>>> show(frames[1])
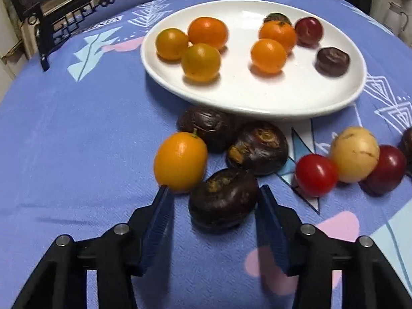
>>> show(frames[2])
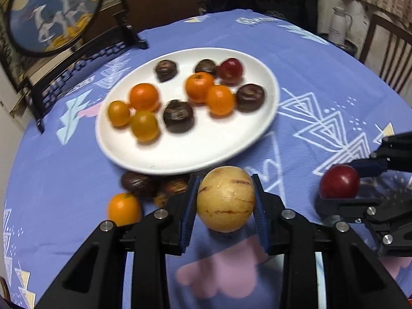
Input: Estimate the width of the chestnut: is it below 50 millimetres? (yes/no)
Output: yes
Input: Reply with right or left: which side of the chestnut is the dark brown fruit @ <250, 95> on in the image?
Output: right
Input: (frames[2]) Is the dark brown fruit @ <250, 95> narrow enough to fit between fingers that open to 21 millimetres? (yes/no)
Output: no
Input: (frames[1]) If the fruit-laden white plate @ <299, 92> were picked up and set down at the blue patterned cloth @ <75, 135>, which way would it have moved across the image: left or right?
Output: left
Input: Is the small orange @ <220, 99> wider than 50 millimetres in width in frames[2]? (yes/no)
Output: no
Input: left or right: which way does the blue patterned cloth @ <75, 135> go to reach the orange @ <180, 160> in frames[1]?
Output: right
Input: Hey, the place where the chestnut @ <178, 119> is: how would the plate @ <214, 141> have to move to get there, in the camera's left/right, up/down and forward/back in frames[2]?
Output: 40 millimetres to the left, 25 millimetres up, 2 millimetres back
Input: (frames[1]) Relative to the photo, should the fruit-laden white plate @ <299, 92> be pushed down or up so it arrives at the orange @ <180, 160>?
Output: down
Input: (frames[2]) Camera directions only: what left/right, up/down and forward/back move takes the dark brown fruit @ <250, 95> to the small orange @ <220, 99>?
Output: 36 millimetres to the left, 7 millimetres down, 10 millimetres back
